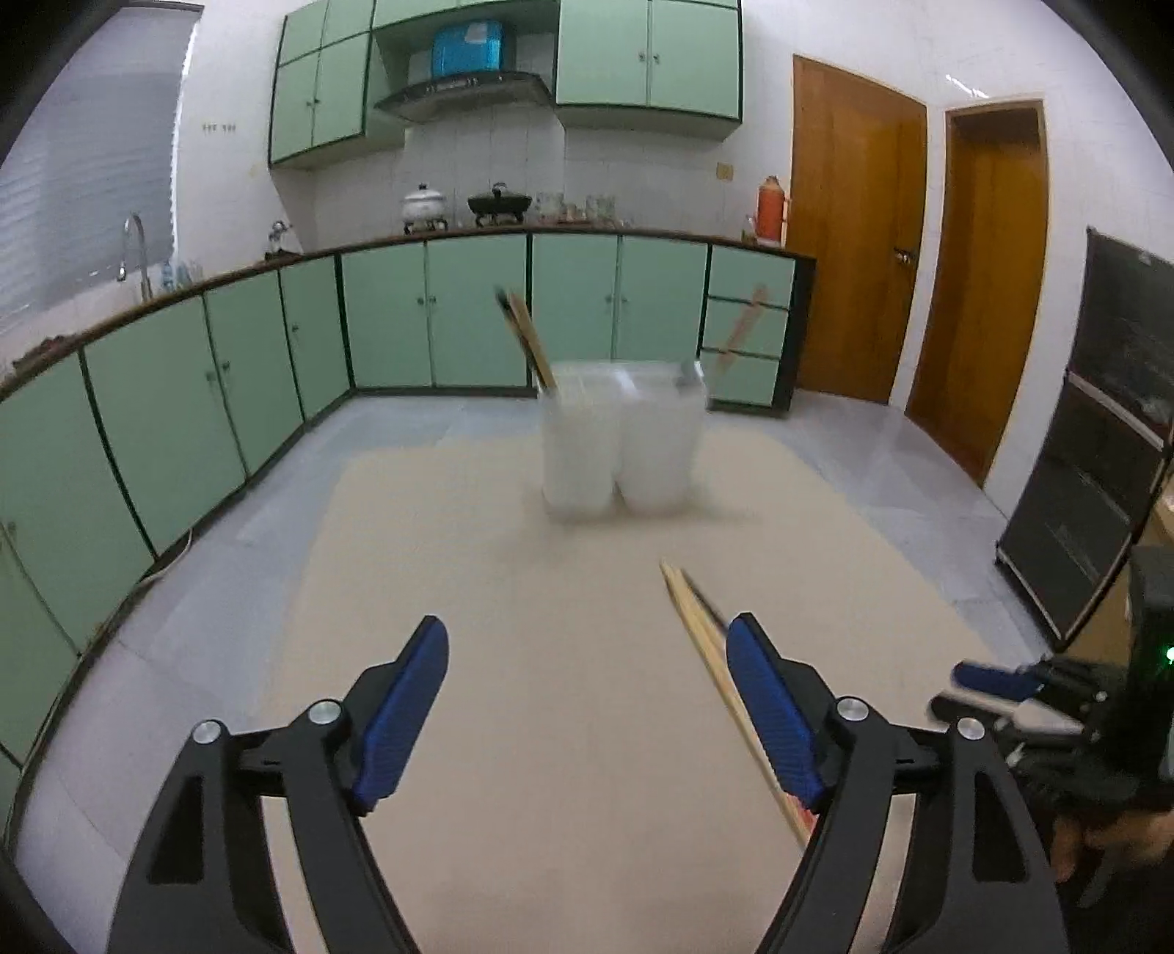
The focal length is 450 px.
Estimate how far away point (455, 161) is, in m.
1.808
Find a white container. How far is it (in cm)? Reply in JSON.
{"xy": [666, 398], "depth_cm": 36.5}
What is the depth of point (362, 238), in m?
2.048
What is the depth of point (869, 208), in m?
1.702
